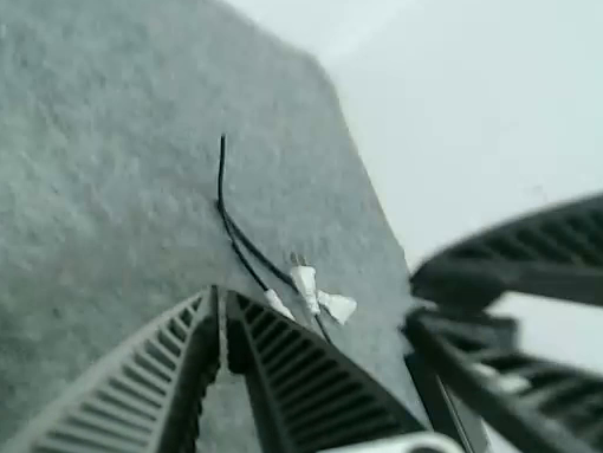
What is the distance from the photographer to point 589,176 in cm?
60.0

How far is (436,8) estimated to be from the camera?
27.40 inches

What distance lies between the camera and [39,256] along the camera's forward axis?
25.4 cm

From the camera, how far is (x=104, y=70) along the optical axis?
1.209ft

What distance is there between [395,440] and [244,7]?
61.1 centimetres

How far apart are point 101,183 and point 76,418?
25.0 centimetres

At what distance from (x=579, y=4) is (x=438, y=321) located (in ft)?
2.129

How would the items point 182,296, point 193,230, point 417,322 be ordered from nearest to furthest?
1. point 417,322
2. point 182,296
3. point 193,230

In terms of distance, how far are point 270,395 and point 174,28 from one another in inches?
18.15

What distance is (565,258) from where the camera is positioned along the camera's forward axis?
98 millimetres

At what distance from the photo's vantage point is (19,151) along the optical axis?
0.897 ft

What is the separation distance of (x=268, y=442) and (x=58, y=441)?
0.109 feet

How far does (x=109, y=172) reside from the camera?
323 millimetres

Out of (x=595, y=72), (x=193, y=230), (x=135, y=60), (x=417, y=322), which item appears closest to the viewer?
(x=417, y=322)

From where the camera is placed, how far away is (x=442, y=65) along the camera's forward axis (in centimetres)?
69.2

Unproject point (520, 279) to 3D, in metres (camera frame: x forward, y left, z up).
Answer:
(0.092, -0.036, -0.009)

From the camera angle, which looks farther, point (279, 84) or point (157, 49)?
point (279, 84)

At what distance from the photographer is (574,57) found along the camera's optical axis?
2.008 feet

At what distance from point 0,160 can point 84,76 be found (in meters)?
0.109

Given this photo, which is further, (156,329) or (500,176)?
(500,176)

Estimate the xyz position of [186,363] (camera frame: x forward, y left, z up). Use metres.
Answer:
(0.100, 0.022, -0.026)

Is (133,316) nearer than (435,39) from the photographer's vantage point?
Yes

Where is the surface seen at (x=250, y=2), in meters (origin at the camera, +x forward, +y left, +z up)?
(0.610, 0.059, 0.258)
